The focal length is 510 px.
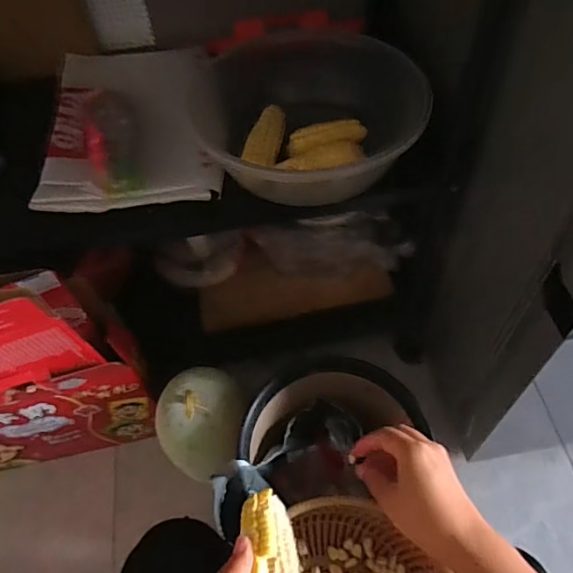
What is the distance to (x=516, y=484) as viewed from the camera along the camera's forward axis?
0.874 m

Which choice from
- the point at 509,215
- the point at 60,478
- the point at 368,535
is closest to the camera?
the point at 368,535

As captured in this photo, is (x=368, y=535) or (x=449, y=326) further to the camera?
(x=449, y=326)

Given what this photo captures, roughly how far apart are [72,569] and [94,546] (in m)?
0.046

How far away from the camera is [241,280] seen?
3.210 ft

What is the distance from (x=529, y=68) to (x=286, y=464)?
2.063ft

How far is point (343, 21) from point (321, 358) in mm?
611

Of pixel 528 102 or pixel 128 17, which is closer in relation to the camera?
pixel 528 102

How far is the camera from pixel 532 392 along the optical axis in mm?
954

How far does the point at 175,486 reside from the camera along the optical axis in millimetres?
949

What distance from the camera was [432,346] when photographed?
37.56 inches

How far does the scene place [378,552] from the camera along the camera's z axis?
0.478 m

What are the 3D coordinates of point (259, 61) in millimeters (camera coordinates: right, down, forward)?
(-37, -315, 717)

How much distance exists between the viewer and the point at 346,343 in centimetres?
102.5

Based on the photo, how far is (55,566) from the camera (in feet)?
2.799

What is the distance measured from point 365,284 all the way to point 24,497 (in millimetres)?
732

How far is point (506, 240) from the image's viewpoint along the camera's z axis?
0.634m

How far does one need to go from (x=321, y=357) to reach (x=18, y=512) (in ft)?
2.003

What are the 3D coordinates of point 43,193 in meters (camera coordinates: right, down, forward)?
(-0.319, -0.122, 0.671)

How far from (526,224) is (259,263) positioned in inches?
20.47

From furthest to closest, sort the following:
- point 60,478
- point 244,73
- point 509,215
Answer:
point 60,478, point 244,73, point 509,215

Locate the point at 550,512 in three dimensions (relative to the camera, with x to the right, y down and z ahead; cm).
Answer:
(43.8, 37.4, 84.9)

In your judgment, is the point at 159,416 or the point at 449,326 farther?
the point at 449,326
